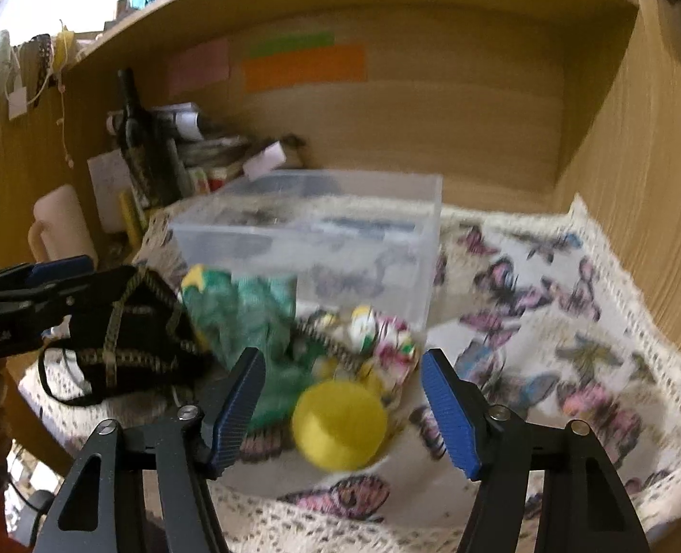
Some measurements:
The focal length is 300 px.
For this image, determine the depth of point [586, 313]. Use centimetres.
Answer: 21.7 centimeters.
Point [231, 158] is how far from point [323, 37], in centimetres?
Answer: 24.2 centimeters.
Tell me the distance from the viewpoint to point [462, 133]. Use centimetres.
Answer: 38.9 centimeters.
Which of these is closer to the viewer: point [321, 283] or point [479, 207]?
Answer: Point [321, 283].
Is point [323, 37] farther from the camera than point [195, 80], or is it the other way around?
Answer: Point [195, 80].
What is the distance between the camera and point [231, 158], in centimetres?
Answer: 40.2 centimeters.
